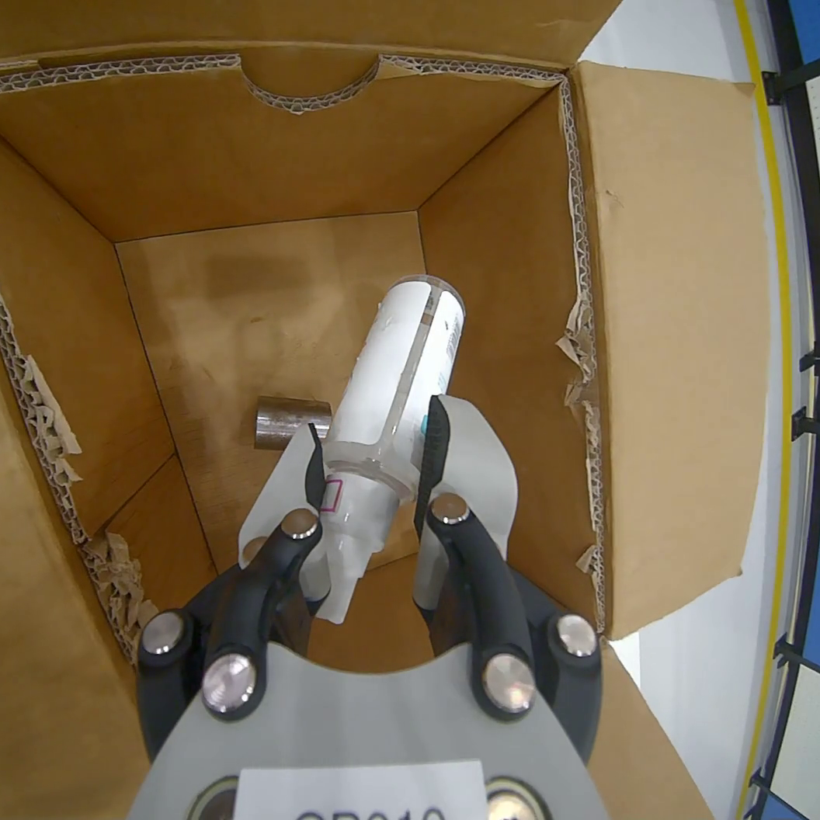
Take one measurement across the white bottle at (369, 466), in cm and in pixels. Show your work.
Actual size: about 12.6 cm
Edge pixels: (326, 619), (425, 276)
Size in pixels = sqrt((425 - 326)^2 + (619 - 276)^2) = 357 px
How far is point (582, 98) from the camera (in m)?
0.151
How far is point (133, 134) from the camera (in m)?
0.136
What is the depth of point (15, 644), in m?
0.115
